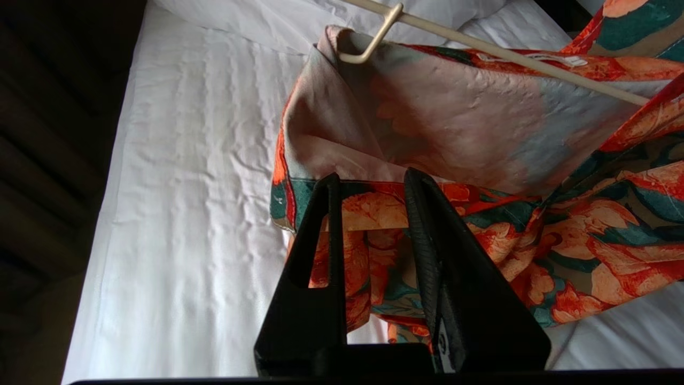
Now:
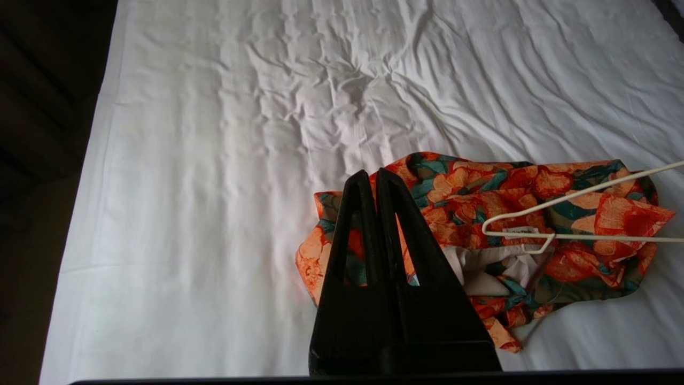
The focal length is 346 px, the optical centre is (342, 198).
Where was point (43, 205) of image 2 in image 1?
[53, 304]
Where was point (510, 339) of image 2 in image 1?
out of view
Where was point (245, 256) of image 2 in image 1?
[232, 369]
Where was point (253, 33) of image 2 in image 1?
[235, 142]
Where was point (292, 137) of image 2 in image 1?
[274, 241]
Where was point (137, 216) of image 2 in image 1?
[131, 336]
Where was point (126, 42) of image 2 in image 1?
[123, 163]
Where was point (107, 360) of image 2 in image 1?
out of view
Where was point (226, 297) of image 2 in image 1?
out of view
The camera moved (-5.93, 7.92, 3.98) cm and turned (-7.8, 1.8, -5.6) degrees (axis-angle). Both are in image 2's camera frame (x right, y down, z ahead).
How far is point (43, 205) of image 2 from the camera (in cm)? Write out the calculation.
In image 1: (53, 304)
Lens distortion: small
With the camera's turn undone = (53, 304) rotated by (7.8, -1.8, 5.6) degrees = (35, 228)
Disparity in y = 228 - 205 = 23 px
Pixels from centre = 228 - 198 = 30 px
Depth = (focal length * move down - pixels from centre * move ahead) / disparity = (346 * 7.92 - 30 * 3.98) / 23 = (2740.32 - 119.4) / 23 = 2620.92 / 23 = 114.0 cm
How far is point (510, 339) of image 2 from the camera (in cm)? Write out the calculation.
In image 1: out of view, so can't triangulate
Estimated depth ~ 42.7 cm
